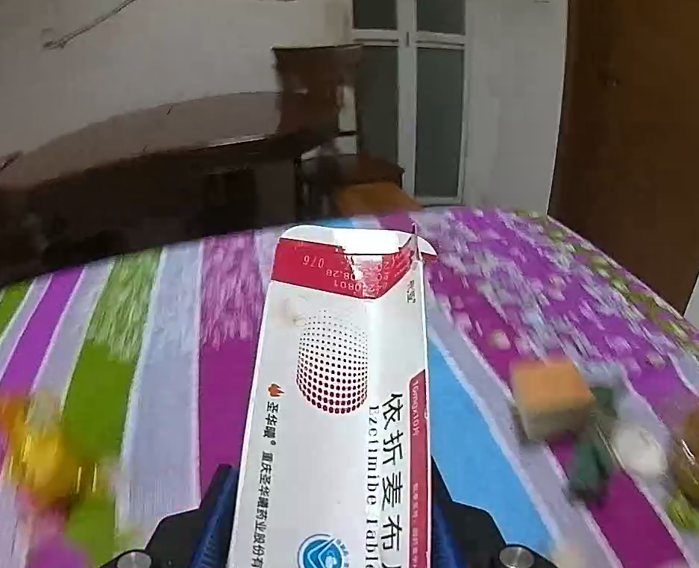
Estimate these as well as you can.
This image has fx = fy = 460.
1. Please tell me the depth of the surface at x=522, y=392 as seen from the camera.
It's about 26.8 centimeters away.
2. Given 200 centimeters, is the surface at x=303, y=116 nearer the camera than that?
yes
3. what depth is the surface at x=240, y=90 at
The surface at x=240, y=90 sits about 200.3 centimeters away.
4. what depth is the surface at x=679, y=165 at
Roughly 145.7 centimeters from the viewpoint.
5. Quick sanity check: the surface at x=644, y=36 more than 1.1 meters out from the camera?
yes
